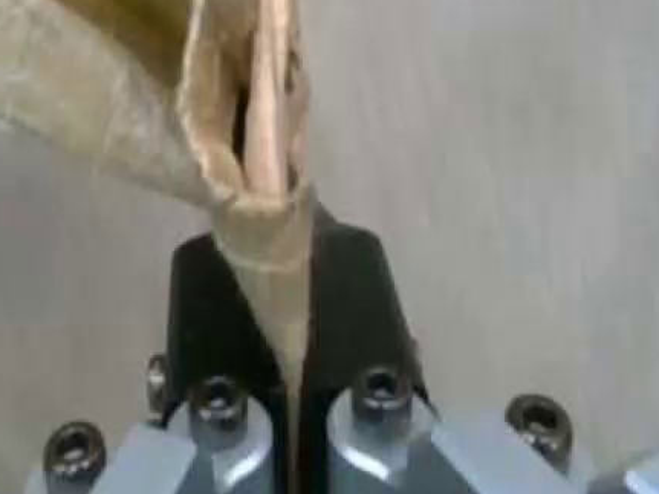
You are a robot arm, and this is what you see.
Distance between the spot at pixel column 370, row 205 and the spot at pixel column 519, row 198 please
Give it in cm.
5.8 cm
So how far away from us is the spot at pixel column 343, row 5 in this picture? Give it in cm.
30.7 cm
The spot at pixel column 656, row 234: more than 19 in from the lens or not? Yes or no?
no
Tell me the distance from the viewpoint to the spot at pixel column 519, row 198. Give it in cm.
30.1 cm
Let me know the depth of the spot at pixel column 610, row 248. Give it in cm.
30.4 cm
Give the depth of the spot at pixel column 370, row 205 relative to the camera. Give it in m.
0.284 m
